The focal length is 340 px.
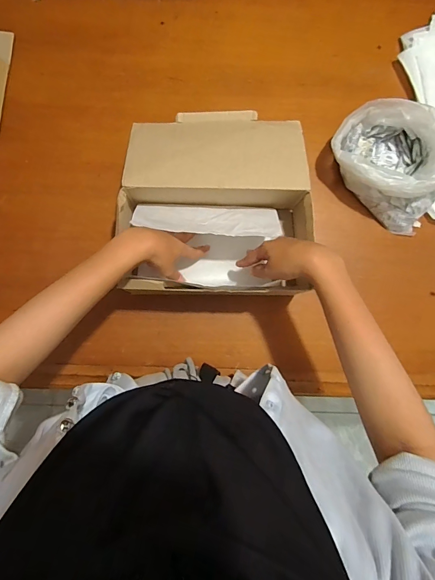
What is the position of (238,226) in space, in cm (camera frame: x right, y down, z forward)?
(3.1, -9.4, 48.4)

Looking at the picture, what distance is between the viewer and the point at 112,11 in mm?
580

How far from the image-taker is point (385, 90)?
0.585 m

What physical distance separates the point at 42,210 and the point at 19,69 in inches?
10.67

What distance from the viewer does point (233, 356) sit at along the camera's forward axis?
1.795 feet

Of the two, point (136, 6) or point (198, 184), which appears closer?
point (198, 184)

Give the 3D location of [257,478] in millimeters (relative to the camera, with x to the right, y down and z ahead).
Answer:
(24, 113, 224)

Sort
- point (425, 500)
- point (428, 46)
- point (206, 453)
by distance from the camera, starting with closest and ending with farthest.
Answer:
point (206, 453) → point (425, 500) → point (428, 46)

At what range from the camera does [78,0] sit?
0.577 m

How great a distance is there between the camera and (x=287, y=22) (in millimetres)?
591

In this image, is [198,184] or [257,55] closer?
[198,184]

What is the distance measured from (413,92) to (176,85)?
0.432 m

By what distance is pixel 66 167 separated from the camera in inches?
22.15

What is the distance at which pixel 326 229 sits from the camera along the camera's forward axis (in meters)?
0.578

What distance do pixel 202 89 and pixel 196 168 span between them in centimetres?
23.6

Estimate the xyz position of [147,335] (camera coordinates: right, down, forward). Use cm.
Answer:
(-11.2, 6.8, 54.4)

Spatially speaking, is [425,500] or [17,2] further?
[17,2]

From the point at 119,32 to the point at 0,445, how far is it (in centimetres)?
67.4

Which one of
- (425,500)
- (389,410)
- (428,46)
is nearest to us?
(425,500)

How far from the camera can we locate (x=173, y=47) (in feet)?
1.943

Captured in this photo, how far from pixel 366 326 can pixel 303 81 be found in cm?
48.2

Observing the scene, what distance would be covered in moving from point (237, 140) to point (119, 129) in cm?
23.3

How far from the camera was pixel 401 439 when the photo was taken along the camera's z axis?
1.108 feet
